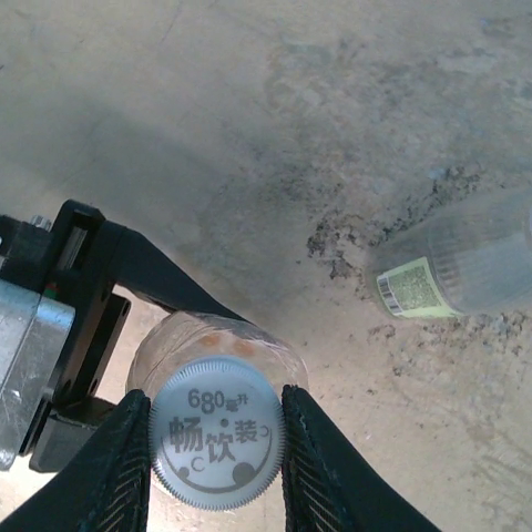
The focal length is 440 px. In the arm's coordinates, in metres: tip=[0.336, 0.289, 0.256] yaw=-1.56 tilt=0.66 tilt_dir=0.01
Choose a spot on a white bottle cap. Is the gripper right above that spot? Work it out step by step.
White bottle cap: at (217, 447)
Where the gripper would land: (217, 411)
Error right in the picture ≈ 0.001 m
Error up in the picture ≈ -0.006 m
Picture right, in the arm's axes = (cos(yaw), sin(yaw)) = (cos(-1.56), sin(-1.56)) = (0.011, -1.000)
Picture up, in the arm's axes = (-sin(yaw), cos(yaw)) = (1.000, 0.011)
Move = error right × picture right + error up × picture up = 0.001 × (0.011, -1.000) + (-0.006) × (1.000, 0.011) = (-0.006, -0.001) m
New position = tip + move = (0.336, 0.289) + (-0.006, -0.001) = (0.330, 0.288) m
Length of the move = √((-0.006)² + (-0.001)²) = 0.006 m
Lined up (within 0.02 m)? 0.006 < 0.02, so yes
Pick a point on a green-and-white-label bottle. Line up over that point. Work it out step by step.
Green-and-white-label bottle: at (477, 267)
Where the gripper would land: (217, 411)
Error right in the picture ≈ 0.122 m
Error up in the picture ≈ 0.048 m
Picture right, in the arm's axes = (cos(yaw), sin(yaw)) = (cos(-1.56), sin(-1.56)) = (0.011, -1.000)
Picture up, in the arm's axes = (-sin(yaw), cos(yaw)) = (1.000, 0.011)
Move = error right × picture right + error up × picture up = 0.122 × (0.011, -1.000) + 0.048 × (1.000, 0.011) = (0.049, -0.121) m
New position = tip + move = (0.336, 0.289) + (0.049, -0.121) = (0.385, 0.168) m
Length of the move = √(0.049² + (-0.121)²) = 0.131 m
Already lined up (within 0.02 m)? 0.131 ≥ 0.02, so no
